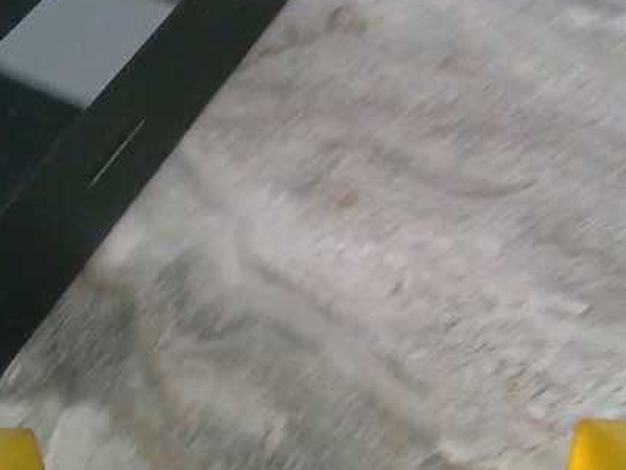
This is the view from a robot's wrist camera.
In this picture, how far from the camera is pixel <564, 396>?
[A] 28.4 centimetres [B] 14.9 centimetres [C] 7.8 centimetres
[B]
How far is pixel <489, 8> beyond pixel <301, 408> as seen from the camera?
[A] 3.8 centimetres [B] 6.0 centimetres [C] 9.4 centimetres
[B]
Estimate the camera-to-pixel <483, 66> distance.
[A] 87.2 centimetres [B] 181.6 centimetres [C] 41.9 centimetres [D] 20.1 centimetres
[D]
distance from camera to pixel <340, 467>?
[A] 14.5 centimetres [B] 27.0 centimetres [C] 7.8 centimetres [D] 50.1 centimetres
[A]
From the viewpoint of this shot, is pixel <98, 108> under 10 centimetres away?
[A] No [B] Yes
[A]
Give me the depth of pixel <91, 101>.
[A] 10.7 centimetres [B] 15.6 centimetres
[B]
